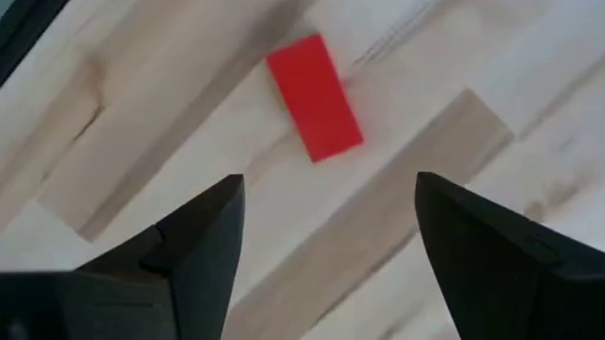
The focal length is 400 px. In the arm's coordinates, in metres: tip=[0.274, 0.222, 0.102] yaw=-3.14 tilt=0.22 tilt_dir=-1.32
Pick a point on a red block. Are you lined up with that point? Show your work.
Red block: at (314, 98)
Spot straight below the gripper: (327, 129)
Gap right in the picture ≈ -0.008 m
Gap up in the picture ≈ 0.016 m
Picture right, in the arm's axes = (cos(yaw), sin(yaw)) = (cos(-3.14), sin(-3.14)) = (-1.000, -0.002)
Picture up, in the arm's axes = (-sin(yaw), cos(yaw)) = (0.002, -1.000)
Move = gap right * picture right + gap up * picture up = -0.008 * (-1.000, -0.002) + 0.016 * (0.002, -1.000) = (0.008, -0.016) m
Target = tip + move = (0.274, 0.222) + (0.008, -0.016) = (0.282, 0.206) m
Length of the move = sqrt(0.008^2 + (-0.016)^2) = 0.018 m
Lined up (within 0.02 m)? 0.018 < 0.02, so yes
